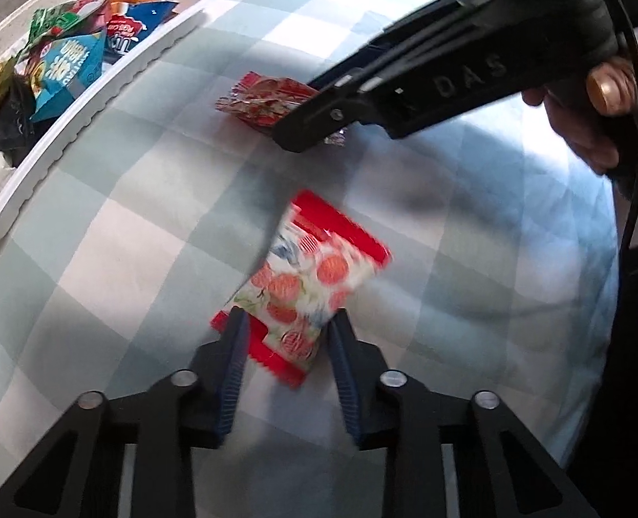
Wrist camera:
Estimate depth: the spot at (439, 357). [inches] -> 5.3 inches
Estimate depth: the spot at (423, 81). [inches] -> 2.6 inches
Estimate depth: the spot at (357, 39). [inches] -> 8.1 inches
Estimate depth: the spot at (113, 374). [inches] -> 4.3 inches
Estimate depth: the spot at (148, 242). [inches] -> 5.2 inches
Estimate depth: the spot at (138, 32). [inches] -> 6.1 inches
